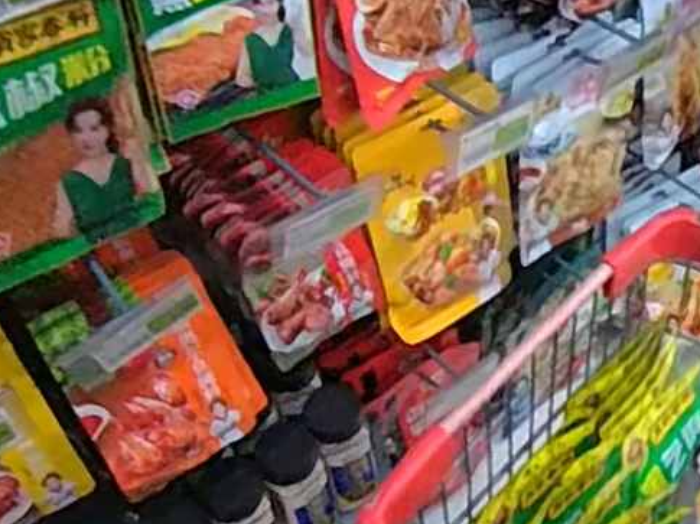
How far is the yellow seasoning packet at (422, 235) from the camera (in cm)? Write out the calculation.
Edge pixels: (384, 134), (431, 338)
Physical size ≈ 20.1 cm
Size in pixels = √((431 - 384)² + (338 - 134)²) = 209 px
Focal length ≈ 840 px
Depth = focal length · physical size / size in pixels = 840 · 20.1 / 209 = 80.8 cm
